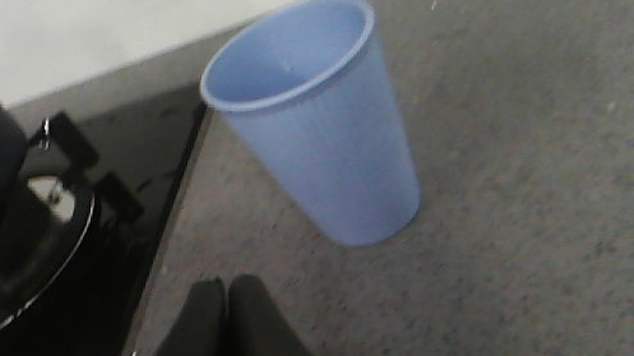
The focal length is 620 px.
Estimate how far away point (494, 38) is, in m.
0.392
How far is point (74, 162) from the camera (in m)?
0.471
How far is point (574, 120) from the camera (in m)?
0.309
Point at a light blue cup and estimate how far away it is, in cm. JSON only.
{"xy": [334, 124], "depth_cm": 25.3}
